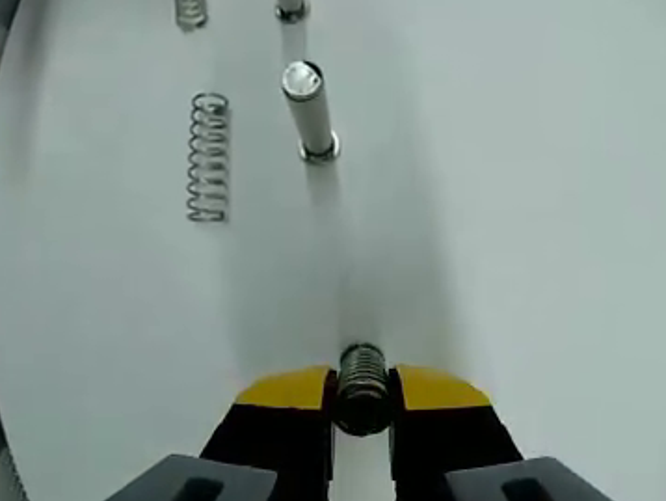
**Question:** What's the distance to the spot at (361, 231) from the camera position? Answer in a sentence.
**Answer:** The distance from the camera to the spot at (361, 231) is 15.1 centimeters.

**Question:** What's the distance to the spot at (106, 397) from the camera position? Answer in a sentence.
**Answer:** The distance from the camera to the spot at (106, 397) is 14.9 centimeters.

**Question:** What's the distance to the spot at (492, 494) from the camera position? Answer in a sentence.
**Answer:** The distance from the camera to the spot at (492, 494) is 5.2 centimeters.

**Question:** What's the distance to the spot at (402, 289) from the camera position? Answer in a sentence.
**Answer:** The distance from the camera to the spot at (402, 289) is 14.8 centimeters.

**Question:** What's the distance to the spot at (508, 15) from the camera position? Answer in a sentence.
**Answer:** The distance from the camera to the spot at (508, 15) is 15.7 centimeters.

